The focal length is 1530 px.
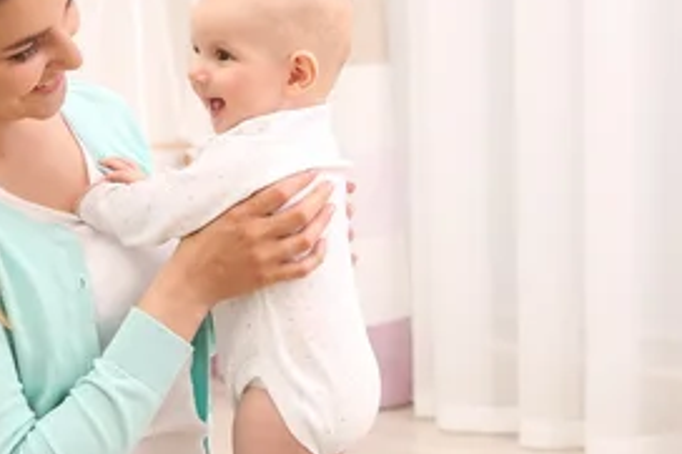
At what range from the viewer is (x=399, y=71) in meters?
3.54

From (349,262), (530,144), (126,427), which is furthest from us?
(530,144)

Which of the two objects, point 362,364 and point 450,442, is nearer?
point 362,364

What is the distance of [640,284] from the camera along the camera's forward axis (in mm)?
2970

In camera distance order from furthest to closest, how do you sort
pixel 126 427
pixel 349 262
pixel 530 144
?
pixel 530 144 > pixel 349 262 > pixel 126 427

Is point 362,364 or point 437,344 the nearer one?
point 362,364

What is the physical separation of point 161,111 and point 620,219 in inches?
70.2

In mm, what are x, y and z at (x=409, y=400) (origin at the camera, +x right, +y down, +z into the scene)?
(159, 403, 3605)

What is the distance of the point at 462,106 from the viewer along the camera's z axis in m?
3.28

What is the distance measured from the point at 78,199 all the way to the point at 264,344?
20 centimetres

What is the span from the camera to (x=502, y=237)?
11.1 ft

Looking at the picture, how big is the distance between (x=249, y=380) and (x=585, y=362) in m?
1.88

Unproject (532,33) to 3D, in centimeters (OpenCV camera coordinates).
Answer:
(38, -39, 310)

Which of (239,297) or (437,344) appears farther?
(437,344)

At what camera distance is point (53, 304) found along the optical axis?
1183 mm

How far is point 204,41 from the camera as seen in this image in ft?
4.49

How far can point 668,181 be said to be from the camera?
2.99 meters

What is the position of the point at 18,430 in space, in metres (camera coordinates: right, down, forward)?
(-0.24, 0.15, 1.13)

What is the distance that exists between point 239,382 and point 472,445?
1.94 m

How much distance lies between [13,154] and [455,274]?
7.07ft

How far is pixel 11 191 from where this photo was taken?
4.00 feet

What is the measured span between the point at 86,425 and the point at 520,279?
6.98ft

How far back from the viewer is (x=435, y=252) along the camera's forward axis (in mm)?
3351
